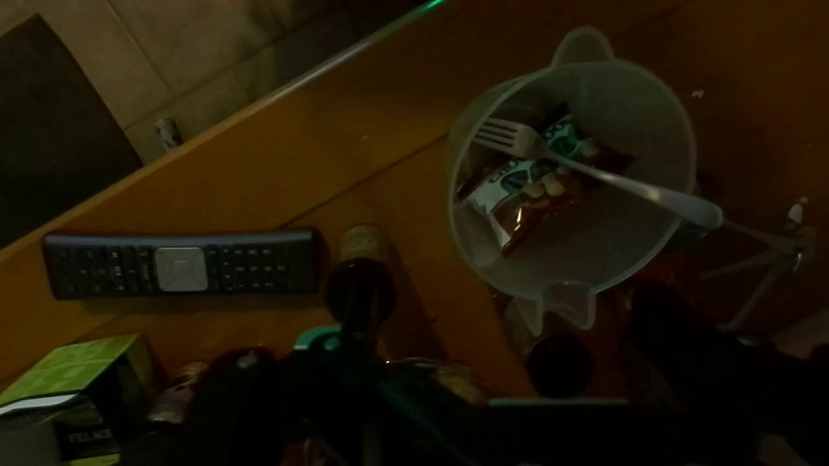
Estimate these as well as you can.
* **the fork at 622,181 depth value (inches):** 10.7
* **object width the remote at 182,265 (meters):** 0.043
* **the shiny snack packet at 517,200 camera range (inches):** 12.7
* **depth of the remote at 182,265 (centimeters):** 35.0
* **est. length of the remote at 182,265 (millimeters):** 192
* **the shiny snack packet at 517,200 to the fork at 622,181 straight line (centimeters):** 7.1
